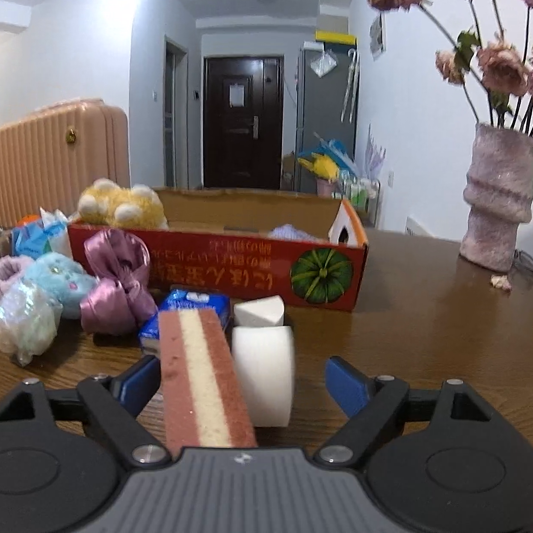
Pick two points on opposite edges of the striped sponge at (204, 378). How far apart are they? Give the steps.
True size ≈ 2.9 cm
Edges: (161, 382), (237, 376)
Size in the image = √((237 − 161)² + (382 − 376)²) = 76 px
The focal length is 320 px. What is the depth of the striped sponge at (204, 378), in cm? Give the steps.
Distance from the camera = focal length × true size / size in the image = 320 × 2.9 / 76 = 12.2 cm
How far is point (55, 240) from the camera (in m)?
0.37
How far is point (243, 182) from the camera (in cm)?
465.0
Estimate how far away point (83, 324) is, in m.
0.24
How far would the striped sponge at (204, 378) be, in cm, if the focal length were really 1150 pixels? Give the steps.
Distance from the camera = focal length × true size / size in the image = 1150 × 2.9 / 76 = 43.9 cm
